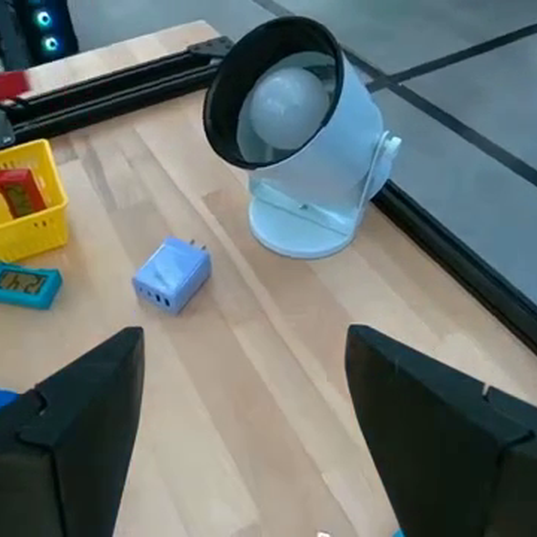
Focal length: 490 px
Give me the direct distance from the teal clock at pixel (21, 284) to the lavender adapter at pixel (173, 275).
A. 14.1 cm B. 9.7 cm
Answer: A
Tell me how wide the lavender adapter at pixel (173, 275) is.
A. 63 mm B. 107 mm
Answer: A
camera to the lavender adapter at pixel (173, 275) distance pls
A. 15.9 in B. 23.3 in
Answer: A
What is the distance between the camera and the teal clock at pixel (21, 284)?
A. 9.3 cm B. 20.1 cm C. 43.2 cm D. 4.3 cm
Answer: C
